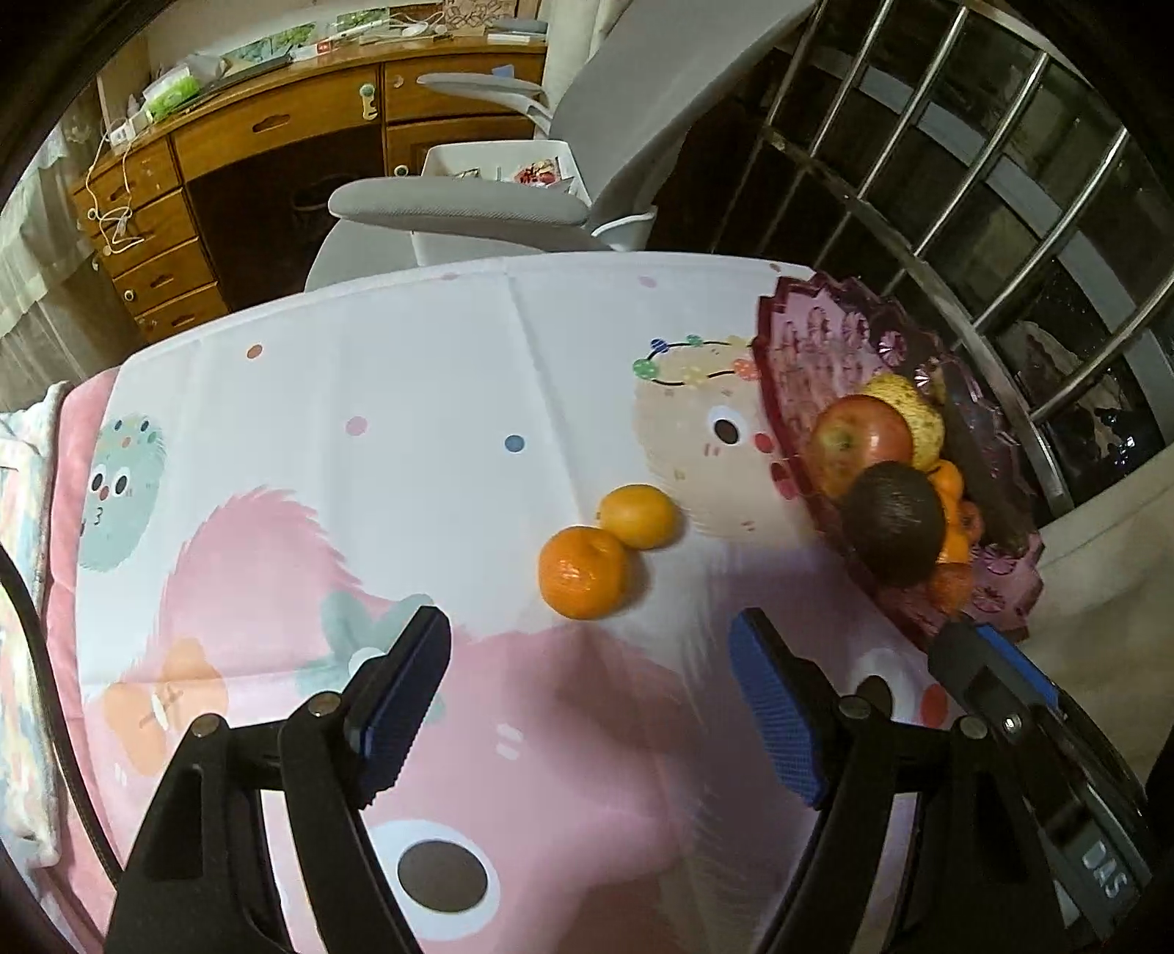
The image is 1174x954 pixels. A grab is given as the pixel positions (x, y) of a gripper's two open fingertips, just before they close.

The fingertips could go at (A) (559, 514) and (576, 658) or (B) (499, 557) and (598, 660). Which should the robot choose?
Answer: A

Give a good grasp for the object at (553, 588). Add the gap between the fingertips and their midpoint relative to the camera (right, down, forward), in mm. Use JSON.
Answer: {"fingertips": [[520, 545], [633, 619]], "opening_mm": 62, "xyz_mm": [-4, 38, 203]}

